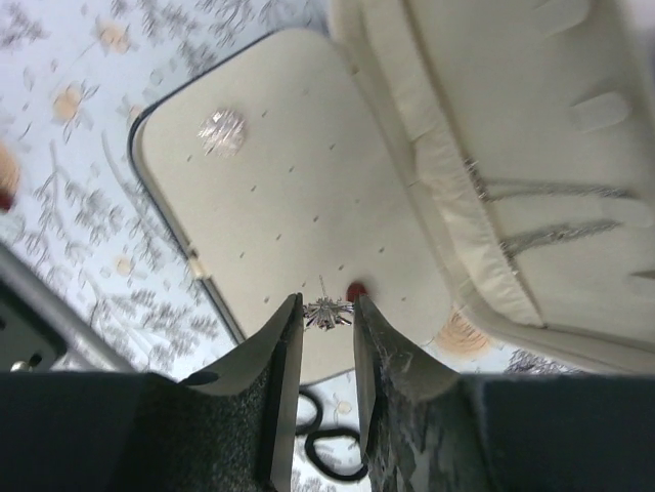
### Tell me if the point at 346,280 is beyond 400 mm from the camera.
No

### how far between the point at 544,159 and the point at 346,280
I'd say 99 mm.

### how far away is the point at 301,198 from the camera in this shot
182 mm, roughly.

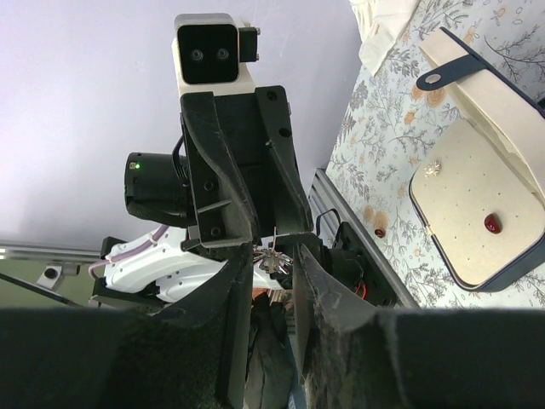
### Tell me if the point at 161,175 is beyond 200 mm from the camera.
Yes

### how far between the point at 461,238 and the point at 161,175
I'd say 289 mm.

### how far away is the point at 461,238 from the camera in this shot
323 mm, roughly.

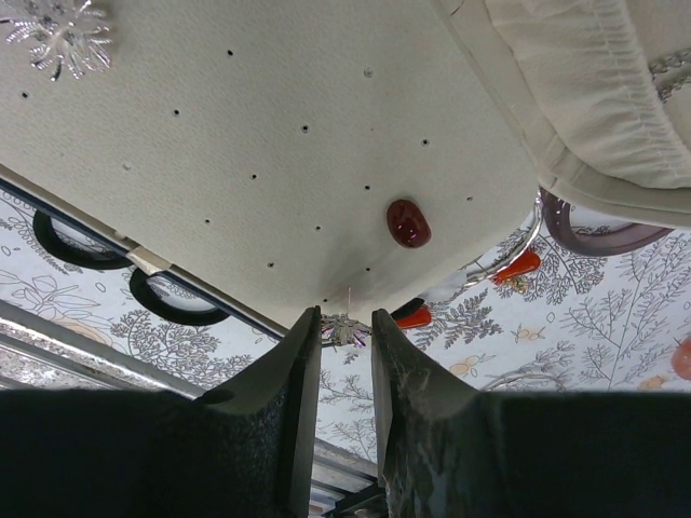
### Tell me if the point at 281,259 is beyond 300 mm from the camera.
No

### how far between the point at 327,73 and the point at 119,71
I'd say 48 mm.

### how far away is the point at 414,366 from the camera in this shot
92 mm, roughly.

